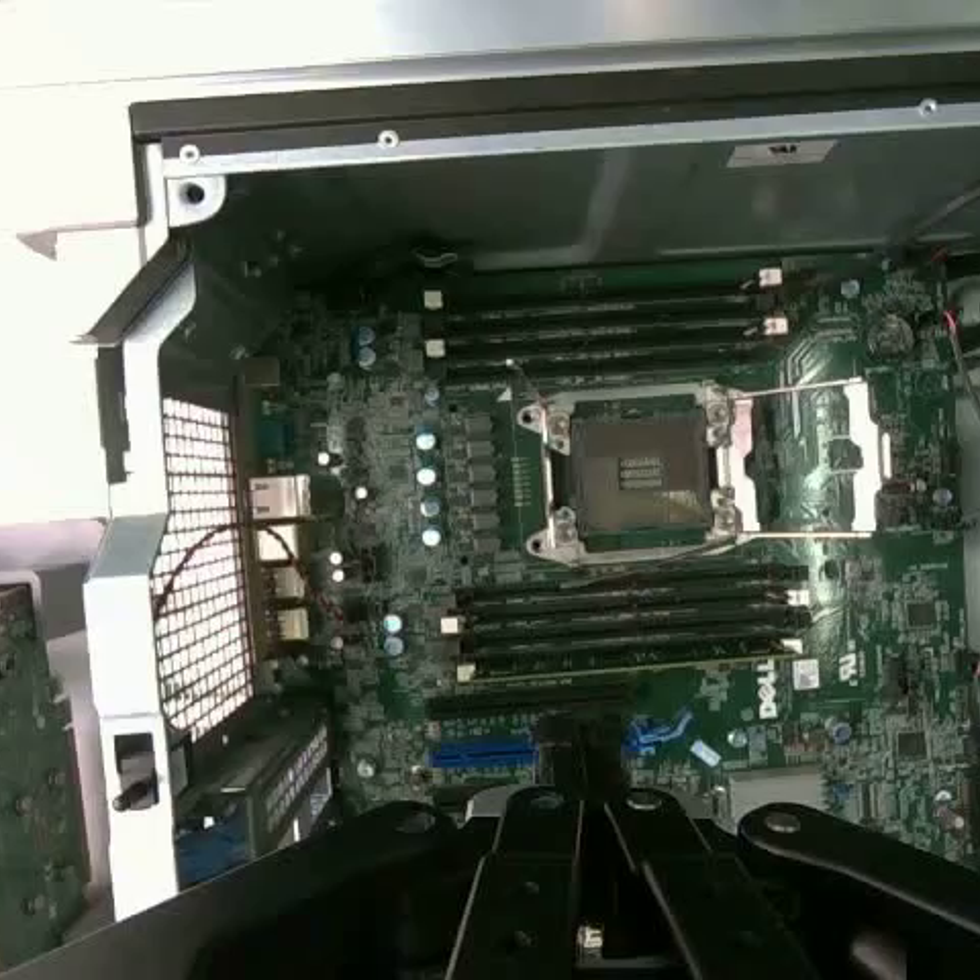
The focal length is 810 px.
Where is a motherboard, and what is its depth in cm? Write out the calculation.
Pixel: (646, 495)
Opposite edges: (265, 578), (960, 555)
Size in pixels = sqrt((960 - 265)**2 + (578 - 555)**2) = 695 px
Actual size ~ 30.4 cm
Depth = focal length * actual size / size in pixels = 810 * 30.4 / 695 = 35.4 cm
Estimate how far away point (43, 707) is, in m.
0.330
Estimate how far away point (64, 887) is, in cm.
33.3
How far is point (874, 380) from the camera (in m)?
0.356
